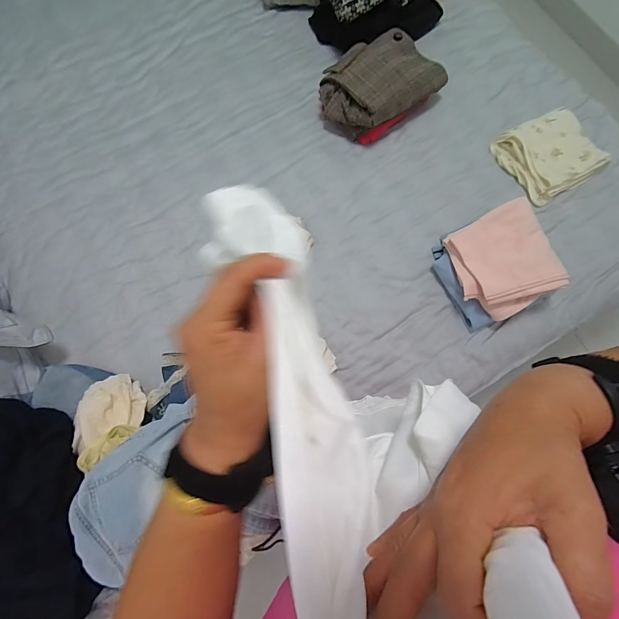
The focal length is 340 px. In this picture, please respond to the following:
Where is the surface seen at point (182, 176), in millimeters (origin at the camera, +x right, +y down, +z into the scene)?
(-326, -341, 864)

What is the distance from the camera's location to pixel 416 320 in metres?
0.771

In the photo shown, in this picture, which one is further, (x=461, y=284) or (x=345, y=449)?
(x=461, y=284)

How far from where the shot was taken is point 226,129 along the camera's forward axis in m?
0.895

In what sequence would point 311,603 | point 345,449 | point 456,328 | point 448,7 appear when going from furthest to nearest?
point 448,7 > point 456,328 > point 345,449 > point 311,603

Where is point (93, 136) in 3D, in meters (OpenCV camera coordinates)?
(-0.580, -0.464, 0.907)

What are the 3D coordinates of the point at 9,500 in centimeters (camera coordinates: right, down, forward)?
(-48.0, 30.5, 53.9)

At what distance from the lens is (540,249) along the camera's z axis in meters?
0.688

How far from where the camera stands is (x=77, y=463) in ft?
1.917

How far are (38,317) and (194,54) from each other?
827mm

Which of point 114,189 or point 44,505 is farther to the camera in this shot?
point 114,189

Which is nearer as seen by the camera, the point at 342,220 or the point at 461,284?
the point at 461,284

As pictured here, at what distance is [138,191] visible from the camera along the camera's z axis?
85.7 cm

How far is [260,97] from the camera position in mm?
924

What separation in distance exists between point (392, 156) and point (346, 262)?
324 millimetres

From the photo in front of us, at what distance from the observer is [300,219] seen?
2.577 ft

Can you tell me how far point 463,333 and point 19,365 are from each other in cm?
96.4

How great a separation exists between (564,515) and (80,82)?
1.304m

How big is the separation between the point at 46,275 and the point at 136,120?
0.471 metres

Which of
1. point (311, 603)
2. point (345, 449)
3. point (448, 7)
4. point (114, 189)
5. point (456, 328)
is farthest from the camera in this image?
point (448, 7)

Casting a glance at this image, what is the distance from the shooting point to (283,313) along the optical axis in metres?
0.202

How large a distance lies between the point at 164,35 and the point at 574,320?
1338 millimetres

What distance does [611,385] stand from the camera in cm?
19.2
